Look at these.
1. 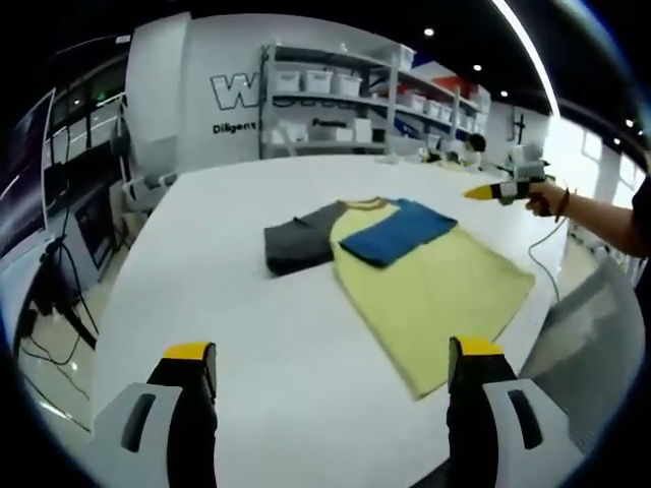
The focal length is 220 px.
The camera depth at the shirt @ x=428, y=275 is 30.7 centimetres.
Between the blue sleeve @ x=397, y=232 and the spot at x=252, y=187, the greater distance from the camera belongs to the spot at x=252, y=187.
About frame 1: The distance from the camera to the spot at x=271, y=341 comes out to 20.4 centimetres.
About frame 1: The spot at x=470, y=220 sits 51.3 centimetres from the camera.
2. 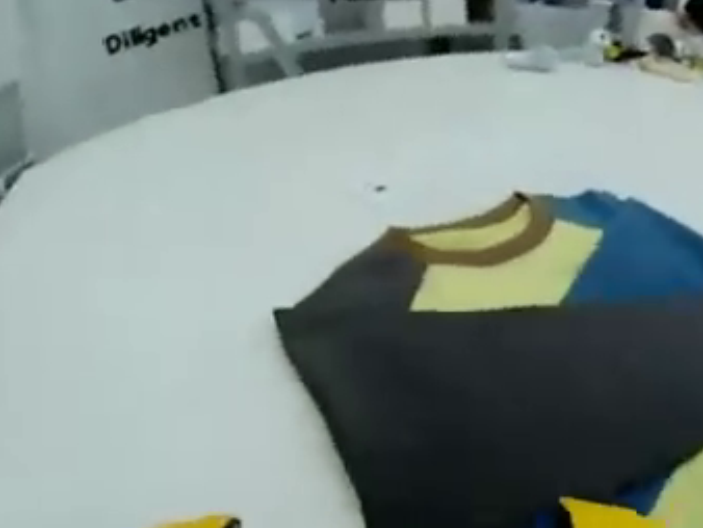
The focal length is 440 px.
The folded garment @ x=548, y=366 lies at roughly 20.2 centimetres from the camera.
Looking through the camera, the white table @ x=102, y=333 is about 26.9 centimetres away.
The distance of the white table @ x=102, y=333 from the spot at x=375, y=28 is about 237.0 centimetres.
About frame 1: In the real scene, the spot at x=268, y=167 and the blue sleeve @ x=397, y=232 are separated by 69.1 centimetres, point to point.
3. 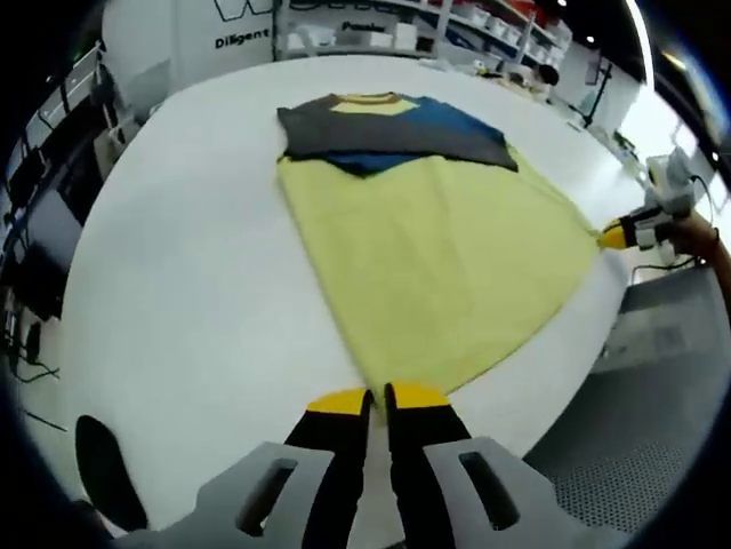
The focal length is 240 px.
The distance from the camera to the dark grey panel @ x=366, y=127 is 26.6 centimetres.
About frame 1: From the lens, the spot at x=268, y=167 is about 87.8 centimetres away.
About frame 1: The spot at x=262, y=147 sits 239.0 centimetres from the camera.
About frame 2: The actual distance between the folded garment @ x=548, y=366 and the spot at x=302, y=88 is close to 72.7 centimetres.
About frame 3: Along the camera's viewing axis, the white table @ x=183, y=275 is 14.4 centimetres out.
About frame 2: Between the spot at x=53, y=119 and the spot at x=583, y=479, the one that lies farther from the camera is the spot at x=53, y=119.
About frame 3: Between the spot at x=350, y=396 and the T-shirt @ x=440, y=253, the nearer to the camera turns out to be the spot at x=350, y=396.
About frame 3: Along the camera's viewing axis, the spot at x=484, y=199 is 22.0 centimetres out.
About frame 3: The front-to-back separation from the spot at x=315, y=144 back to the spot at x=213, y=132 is 4.0 centimetres.
